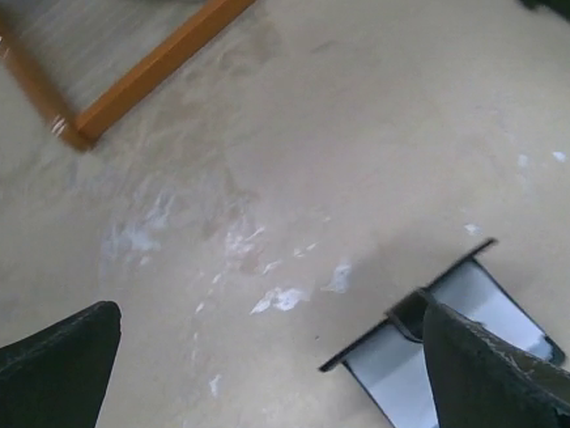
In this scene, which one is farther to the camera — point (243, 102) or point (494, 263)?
point (243, 102)

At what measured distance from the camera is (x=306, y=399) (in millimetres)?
315

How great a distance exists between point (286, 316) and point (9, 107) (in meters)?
0.28

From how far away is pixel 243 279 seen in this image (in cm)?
34.0

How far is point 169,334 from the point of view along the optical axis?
34.3 centimetres

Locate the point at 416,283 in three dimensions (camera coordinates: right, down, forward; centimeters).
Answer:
(8.2, 4.3, 31.5)

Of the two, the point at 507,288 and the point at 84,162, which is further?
the point at 84,162

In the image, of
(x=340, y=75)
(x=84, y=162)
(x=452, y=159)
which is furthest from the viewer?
(x=84, y=162)

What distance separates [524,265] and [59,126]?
1.040 ft

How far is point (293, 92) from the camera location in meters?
0.36

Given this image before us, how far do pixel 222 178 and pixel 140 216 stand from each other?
0.07m

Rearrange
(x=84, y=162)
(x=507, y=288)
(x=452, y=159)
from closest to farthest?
(x=507, y=288) → (x=452, y=159) → (x=84, y=162)

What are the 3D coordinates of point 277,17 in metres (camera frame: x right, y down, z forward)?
(-0.005, -0.143, 0.376)

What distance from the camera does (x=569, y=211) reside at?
0.999ft

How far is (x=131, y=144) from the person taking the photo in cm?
38.0

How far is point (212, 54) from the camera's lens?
0.38 metres

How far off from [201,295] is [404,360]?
0.456ft

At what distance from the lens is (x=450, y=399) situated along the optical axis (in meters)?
0.12

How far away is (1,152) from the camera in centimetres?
40.4

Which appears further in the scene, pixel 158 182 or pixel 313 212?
pixel 158 182

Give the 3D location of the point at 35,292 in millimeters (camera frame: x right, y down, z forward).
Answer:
(-181, 57, 371)

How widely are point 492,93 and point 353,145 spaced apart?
9.6 centimetres

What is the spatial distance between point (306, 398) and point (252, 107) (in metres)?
0.20
